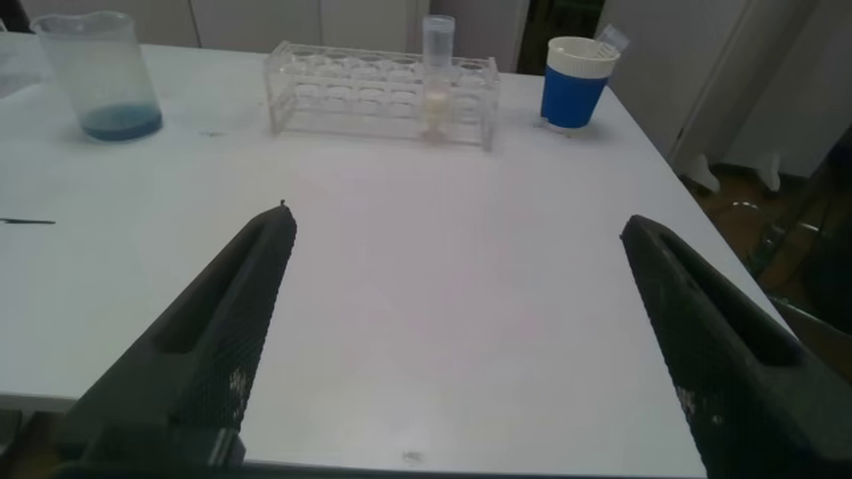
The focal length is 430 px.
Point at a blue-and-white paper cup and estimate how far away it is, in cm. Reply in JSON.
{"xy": [581, 57], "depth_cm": 44.7}
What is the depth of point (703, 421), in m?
0.08
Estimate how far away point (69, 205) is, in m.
0.35
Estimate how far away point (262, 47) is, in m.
1.35
